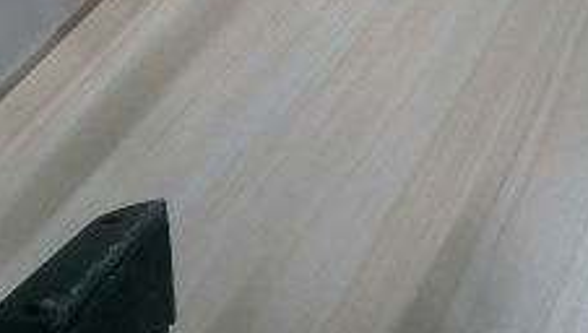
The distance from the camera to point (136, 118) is 15 centimetres.
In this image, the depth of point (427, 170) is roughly 15 centimetres.
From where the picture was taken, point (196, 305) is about 13 centimetres away.
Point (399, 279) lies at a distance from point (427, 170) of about 3 centimetres.
